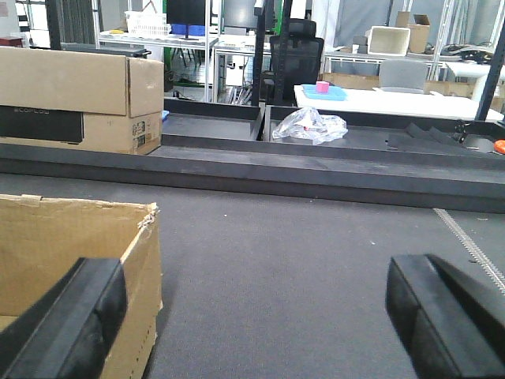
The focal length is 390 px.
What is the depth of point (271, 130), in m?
1.657
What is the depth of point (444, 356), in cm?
7.5
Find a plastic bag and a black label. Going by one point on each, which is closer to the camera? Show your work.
Plastic bag: pixel (305, 124), depth ≈ 165.2 cm
Black label: pixel (20, 121), depth ≈ 93.6 cm
Depths: 93.6 < 165.2
Answer: black label
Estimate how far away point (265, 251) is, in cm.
72.8
